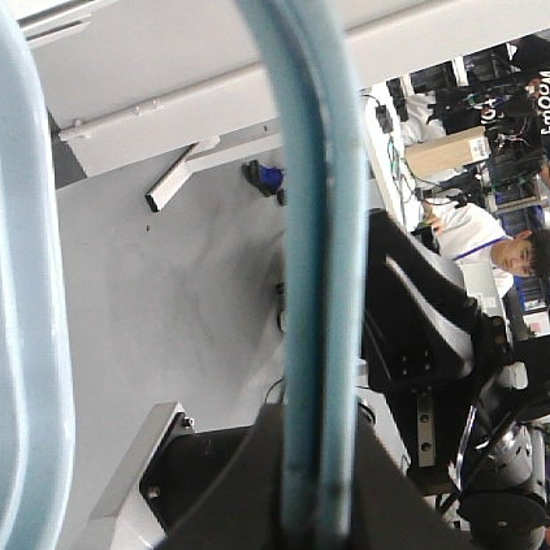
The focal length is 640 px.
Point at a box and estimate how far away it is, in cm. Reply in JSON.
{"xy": [462, 148], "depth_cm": 210.7}
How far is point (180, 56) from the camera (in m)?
1.24
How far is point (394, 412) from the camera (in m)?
0.34
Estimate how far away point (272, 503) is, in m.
0.08
